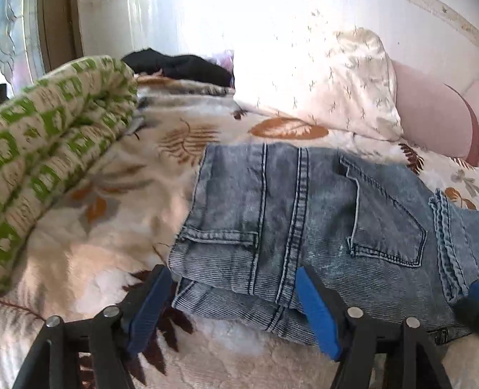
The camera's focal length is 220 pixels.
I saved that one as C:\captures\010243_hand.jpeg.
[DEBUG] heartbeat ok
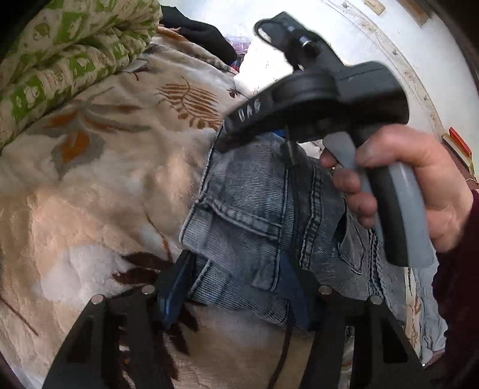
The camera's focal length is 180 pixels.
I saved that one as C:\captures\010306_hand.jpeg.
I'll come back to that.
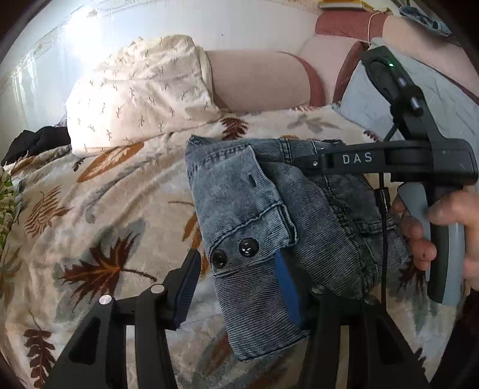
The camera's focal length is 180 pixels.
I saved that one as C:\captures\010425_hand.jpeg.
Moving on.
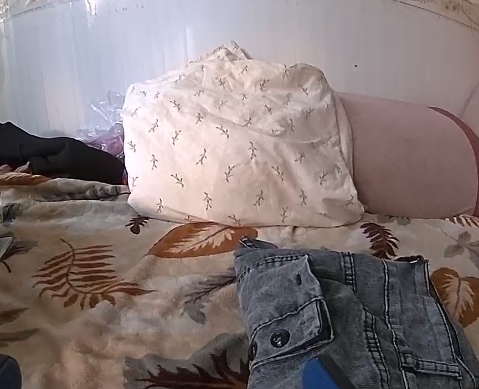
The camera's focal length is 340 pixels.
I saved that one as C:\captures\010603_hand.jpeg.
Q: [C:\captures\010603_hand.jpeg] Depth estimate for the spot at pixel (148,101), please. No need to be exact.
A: about 583 mm
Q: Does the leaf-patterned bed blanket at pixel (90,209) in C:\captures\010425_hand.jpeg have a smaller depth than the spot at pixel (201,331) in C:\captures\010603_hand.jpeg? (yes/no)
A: yes
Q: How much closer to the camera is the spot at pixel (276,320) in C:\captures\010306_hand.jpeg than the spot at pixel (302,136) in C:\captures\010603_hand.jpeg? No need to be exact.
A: 457 mm
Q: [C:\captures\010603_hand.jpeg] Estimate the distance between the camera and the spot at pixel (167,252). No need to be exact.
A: about 441 mm
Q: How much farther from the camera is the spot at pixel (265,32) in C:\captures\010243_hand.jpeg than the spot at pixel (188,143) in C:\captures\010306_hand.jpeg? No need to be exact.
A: 234 mm
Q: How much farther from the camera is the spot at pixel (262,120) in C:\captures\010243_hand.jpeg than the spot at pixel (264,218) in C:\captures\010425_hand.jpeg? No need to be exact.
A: 292 mm
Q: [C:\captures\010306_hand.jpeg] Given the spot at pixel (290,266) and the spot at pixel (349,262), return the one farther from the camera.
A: the spot at pixel (349,262)
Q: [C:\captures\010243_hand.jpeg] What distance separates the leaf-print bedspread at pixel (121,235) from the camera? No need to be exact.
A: about 179 mm
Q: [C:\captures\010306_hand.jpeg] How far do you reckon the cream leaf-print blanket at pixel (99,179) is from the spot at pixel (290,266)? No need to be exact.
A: about 141 mm
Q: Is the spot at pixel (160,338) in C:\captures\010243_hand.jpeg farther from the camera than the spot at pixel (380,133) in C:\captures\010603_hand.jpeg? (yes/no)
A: no
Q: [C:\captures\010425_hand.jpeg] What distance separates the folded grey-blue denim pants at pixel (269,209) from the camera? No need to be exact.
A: about 126 mm
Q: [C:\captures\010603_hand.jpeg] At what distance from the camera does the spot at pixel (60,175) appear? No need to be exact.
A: about 557 mm
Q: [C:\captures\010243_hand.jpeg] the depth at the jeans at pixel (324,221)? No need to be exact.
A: about 166 mm
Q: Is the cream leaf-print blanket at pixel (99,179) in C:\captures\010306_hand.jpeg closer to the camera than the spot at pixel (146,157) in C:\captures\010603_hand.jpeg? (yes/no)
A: yes
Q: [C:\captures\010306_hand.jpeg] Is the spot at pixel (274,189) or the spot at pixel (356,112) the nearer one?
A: the spot at pixel (356,112)
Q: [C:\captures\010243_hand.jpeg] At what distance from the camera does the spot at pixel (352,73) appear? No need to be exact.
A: about 352 mm
